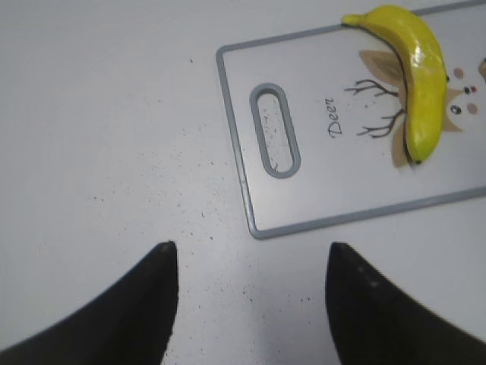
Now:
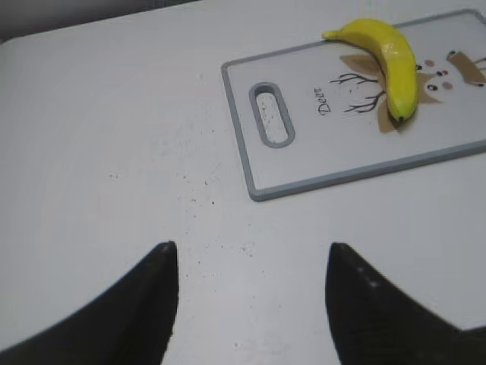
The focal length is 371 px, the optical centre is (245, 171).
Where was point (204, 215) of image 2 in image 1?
[204, 253]
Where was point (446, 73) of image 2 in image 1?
[474, 90]
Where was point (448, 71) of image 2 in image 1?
[477, 87]
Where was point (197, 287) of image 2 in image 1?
[200, 333]
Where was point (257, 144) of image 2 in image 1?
[258, 172]
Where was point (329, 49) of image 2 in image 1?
[348, 39]
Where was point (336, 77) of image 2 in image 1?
[351, 83]
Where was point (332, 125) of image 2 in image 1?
[342, 152]
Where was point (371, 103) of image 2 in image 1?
[387, 126]
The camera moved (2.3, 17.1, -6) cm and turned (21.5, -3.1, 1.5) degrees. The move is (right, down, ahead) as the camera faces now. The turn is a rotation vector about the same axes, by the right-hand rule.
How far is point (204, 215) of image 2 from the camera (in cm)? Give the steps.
Match in image 1: (204, 253)
Lens distortion: small
Without the rotation = (204, 253) rotated by (-21.5, 3.1, -1.5) degrees = (224, 421)
Shift in y = 421 − 215 = 206 px
Pixels from centre = 421 − 171 = 250 px
Depth = (focal length × move down − pixels from centre × move ahead) / shift = (371 × 17.1 − 250 × (-6)) / 206 = (6344.1 − (-1500)) / 206 = 7844.1 / 206 = 38.1 cm
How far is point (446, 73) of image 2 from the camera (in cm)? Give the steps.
Match in image 1: (474, 90)
Lens distortion: small
Without the rotation = (474, 90) rotated by (-21.5, 3.1, -1.5) degrees = (499, 224)
Shift in y = 224 − 73 = 151 px
Pixels from centre = 224 − 171 = 53 px
Depth = (focal length × move down − pixels from centre × move ahead) / shift = (371 × 17.1 − 53 × (-6)) / 151 = (6344.1 − (-318)) / 151 = 6662.1 / 151 = 44.1 cm
